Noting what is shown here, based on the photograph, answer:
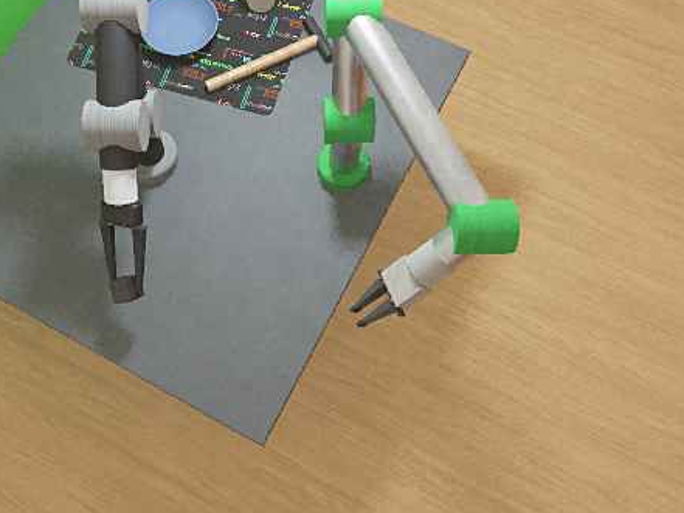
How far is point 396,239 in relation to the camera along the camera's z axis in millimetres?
2076

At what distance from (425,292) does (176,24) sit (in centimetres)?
87.0

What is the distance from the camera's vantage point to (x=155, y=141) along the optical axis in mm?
1353

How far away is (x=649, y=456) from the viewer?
6.290ft

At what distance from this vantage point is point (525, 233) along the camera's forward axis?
2103mm

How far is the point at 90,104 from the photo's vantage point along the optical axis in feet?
3.742

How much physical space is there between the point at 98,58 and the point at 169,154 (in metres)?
0.316

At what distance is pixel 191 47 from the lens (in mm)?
1540

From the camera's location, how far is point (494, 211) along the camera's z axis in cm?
106.1

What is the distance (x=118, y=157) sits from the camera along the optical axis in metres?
1.158

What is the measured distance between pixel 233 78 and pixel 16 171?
1.632 ft

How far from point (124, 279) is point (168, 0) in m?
0.683

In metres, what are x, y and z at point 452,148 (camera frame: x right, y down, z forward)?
(0.162, -0.163, 1.089)

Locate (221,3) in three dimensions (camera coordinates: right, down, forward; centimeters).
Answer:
(-27.4, -57.3, 158.7)

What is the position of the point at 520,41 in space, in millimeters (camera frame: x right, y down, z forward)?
(557, -683, 2321)

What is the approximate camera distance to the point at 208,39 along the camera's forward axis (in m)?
1.524
